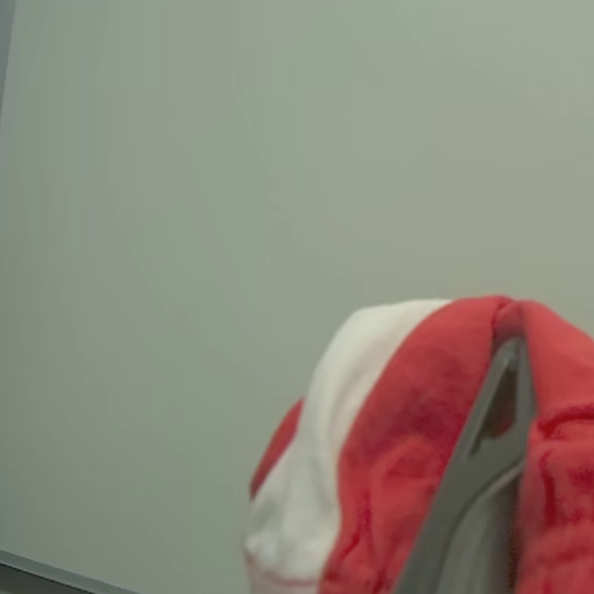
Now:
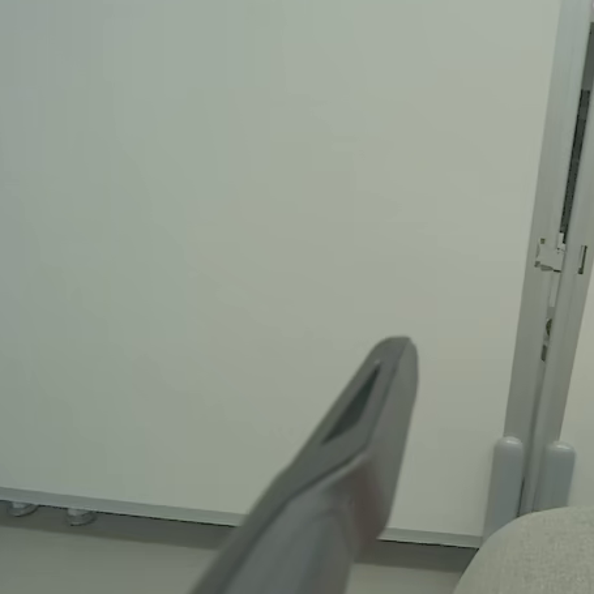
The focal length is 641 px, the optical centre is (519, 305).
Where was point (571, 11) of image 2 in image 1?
out of view
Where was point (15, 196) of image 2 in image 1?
[221, 326]
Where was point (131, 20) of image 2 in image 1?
[351, 190]
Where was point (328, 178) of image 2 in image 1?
hidden
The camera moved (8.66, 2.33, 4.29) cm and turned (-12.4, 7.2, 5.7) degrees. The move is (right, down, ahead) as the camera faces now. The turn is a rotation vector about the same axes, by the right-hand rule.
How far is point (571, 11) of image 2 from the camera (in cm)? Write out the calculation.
Same point in image 1: out of view, so can't triangulate
Depth by eye ≈ 66.9 cm
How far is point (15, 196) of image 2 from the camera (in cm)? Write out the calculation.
Same point in image 1: (221, 326)
Lens distortion: too large to triangulate
Depth by eye ≈ 70.5 cm
